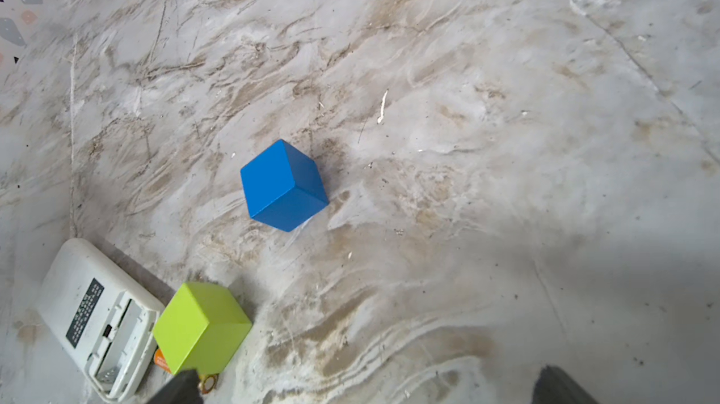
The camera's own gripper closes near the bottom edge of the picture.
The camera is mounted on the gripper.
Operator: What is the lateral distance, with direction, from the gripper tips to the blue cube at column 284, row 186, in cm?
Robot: Maybe 3.8cm left.
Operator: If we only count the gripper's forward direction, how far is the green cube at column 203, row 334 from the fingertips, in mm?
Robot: Something like 67mm.
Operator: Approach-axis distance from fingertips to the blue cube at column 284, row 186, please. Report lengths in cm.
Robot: 10.1cm more.
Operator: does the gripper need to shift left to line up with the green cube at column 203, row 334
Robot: yes
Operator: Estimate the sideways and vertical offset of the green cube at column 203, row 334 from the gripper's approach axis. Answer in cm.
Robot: It's 7.5cm left and 5.7cm down.
